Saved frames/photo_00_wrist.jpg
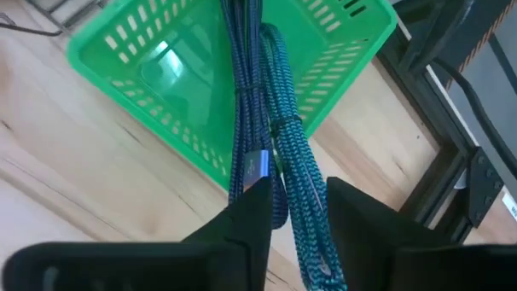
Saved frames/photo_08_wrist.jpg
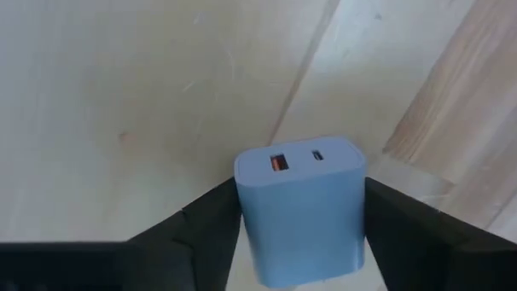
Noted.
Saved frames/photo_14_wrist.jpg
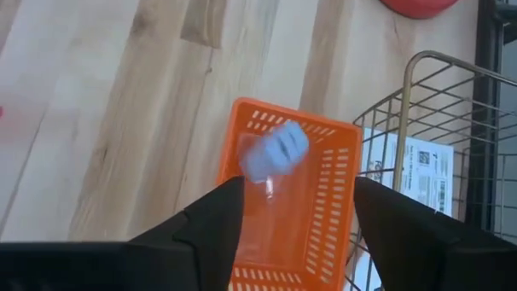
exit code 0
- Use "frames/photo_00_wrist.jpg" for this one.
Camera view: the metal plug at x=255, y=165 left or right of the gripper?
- That's left.
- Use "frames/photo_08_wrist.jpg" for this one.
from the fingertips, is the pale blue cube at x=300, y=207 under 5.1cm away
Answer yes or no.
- Yes.
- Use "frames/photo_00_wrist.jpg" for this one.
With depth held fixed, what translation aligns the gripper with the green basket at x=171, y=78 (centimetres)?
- 7.7cm to the left and 3.0cm up in the gripper's frame.
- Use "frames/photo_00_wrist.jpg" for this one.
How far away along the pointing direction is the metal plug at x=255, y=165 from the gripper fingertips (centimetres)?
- Around 2.0cm forward.
